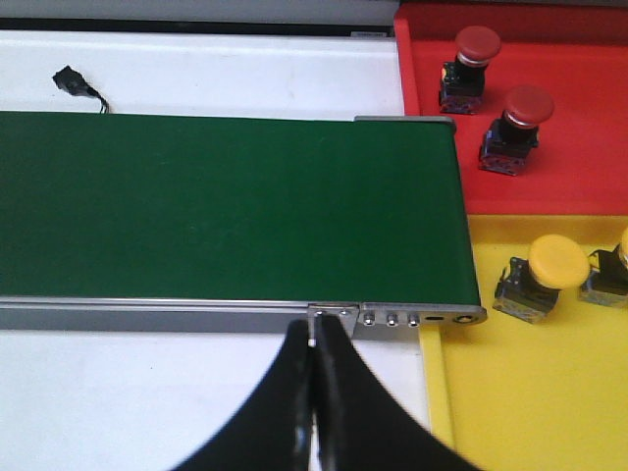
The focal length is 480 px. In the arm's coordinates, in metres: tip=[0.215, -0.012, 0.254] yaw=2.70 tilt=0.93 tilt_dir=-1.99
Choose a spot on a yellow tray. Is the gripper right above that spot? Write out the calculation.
Yellow tray: at (526, 396)
Going straight down, the gripper lands at: (335, 469)
Offset right in the picture ~ 0.134 m
Offset up in the picture ~ 0.041 m
Picture right, in the arm's axes = (cos(yaw), sin(yaw)) = (cos(2.70), sin(2.70)) = (-0.904, 0.427)
Picture up, in the arm's axes = (-sin(yaw), cos(yaw)) = (-0.427, -0.904)
Move = offset right * picture right + offset up * picture up = 0.134 * (-0.904, 0.427) + 0.041 * (-0.427, -0.904) = (-0.139, 0.020) m
New position = tip + move = (0.215, -0.012) + (-0.139, 0.020) = (0.076, 0.008) m
Length of the move = sqrt((-0.139)**2 + 0.020**2) = 0.140 m
Lined up (within 0.02 m)? 0.140 >= 0.02, so no
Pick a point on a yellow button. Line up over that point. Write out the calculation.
Yellow button: at (559, 264)
Going straight down, the gripper lands at: (335, 469)
Offset right in the picture ~ 0.147 m
Offset up in the picture ~ 0.105 m
Picture right, in the arm's axes = (cos(yaw), sin(yaw)) = (cos(2.70), sin(2.70)) = (-0.904, 0.427)
Picture up, in the arm's axes = (-sin(yaw), cos(yaw)) = (-0.427, -0.904)
Move = offset right * picture right + offset up * picture up = 0.147 * (-0.904, 0.427) + 0.105 * (-0.427, -0.904) = (-0.178, -0.032) m
New position = tip + move = (0.215, -0.012) + (-0.178, -0.032) = (0.037, -0.044) m
Length of the move = sqrt((-0.178)**2 + (-0.032)**2) = 0.181 m
Already lined up (within 0.02 m)? 0.181 >= 0.02, so no
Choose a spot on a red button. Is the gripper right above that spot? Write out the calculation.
Red button: at (478, 43)
Going straight down, the gripper lands at: (335, 469)
Offset right in the picture ~ 0.135 m
Offset up in the picture ~ 0.307 m
Picture right, in the arm's axes = (cos(yaw), sin(yaw)) = (cos(2.70), sin(2.70)) = (-0.904, 0.427)
Picture up, in the arm's axes = (-sin(yaw), cos(yaw)) = (-0.427, -0.904)
Move = offset right * picture right + offset up * picture up = 0.135 * (-0.904, 0.427) + 0.307 * (-0.427, -0.904) = (-0.253, -0.220) m
New position = tip + move = (0.215, -0.012) + (-0.253, -0.220) = (-0.038, -0.232) m
Length of the move = sqrt((-0.253)**2 + (-0.220)**2) = 0.335 m
Lined up (within 0.02 m)? 0.335 >= 0.02, so no
